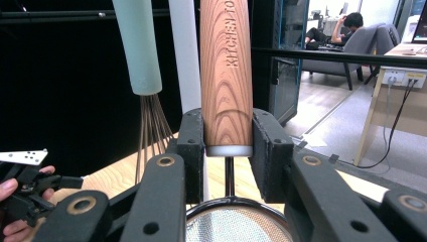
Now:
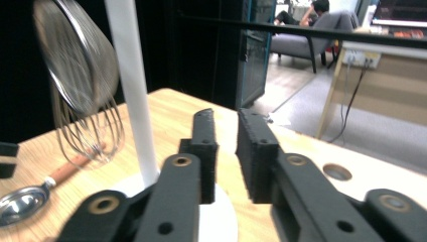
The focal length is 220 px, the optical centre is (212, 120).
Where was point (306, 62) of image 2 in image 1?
[341, 78]
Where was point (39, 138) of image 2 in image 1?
[99, 172]
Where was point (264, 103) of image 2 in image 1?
[297, 123]
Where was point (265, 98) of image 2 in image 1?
[297, 118]
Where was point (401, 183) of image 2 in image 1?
out of view
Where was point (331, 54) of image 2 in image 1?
[368, 68]
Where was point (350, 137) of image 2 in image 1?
[396, 161]
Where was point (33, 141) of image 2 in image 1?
[95, 175]
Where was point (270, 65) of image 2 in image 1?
[302, 83]
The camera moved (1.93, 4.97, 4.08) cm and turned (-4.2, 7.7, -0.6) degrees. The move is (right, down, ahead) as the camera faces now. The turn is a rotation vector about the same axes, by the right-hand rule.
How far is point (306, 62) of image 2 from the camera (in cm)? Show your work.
Same point in image 1: (341, 78)
Lens distortion: small
Corrected for the turn = (341, 78) rotated by (4.2, -7.7, 0.6) degrees = (306, 66)
Parallax in y = 66 - 62 = 4 px, too small to triangulate
Estimated depth: about 350.0 cm
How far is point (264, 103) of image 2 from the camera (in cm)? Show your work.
Same point in image 1: (297, 123)
Lens distortion: small
Corrected for the turn = (297, 123) rotated by (4.2, -7.7, 0.6) degrees = (265, 108)
Parallax in y = 108 - 103 = 5 px, too small to triangulate
Estimated depth: about 216.1 cm
